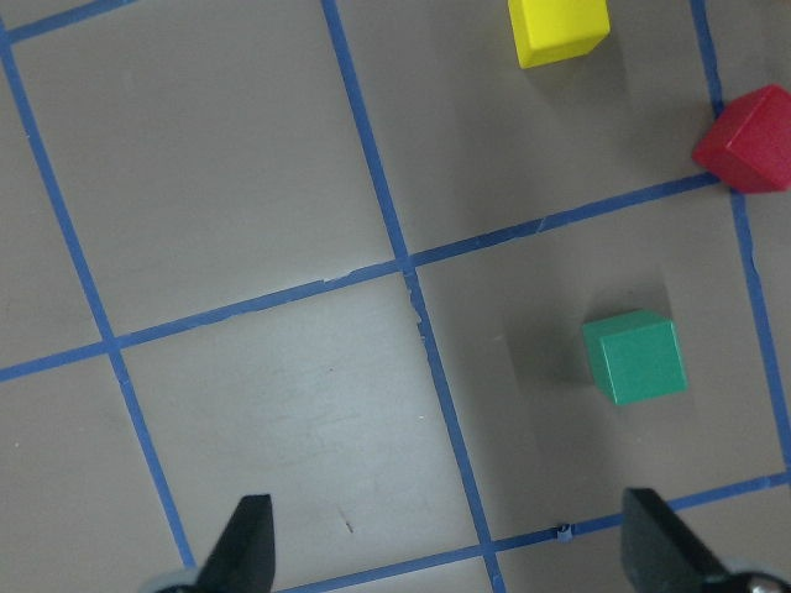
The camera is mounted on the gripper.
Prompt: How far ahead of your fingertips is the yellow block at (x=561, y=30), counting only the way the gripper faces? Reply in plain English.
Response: The forward offset of the yellow block at (x=561, y=30) from the gripper's fingertips along the approach axis is 21.5 centimeters.

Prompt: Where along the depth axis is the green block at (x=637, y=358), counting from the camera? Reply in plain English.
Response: From the viewpoint of this photo, the green block at (x=637, y=358) is 37.9 centimeters away.

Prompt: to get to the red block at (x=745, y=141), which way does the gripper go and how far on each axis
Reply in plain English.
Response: In the tool frame, the red block at (x=745, y=141) is offset from the fingertips by 20.2 centimeters right, 13.2 centimeters up and 21.3 centimeters forward.

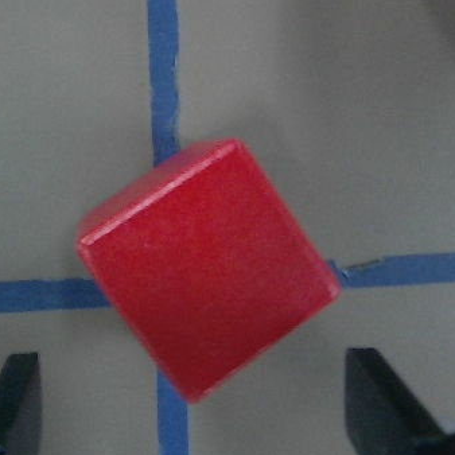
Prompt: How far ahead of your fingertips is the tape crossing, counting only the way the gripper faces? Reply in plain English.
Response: The forward offset of the tape crossing from the gripper's fingertips along the approach axis is 4.1 centimeters.

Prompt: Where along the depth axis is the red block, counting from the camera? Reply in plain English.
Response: From the viewpoint of this photo, the red block is 15.3 centimeters away.

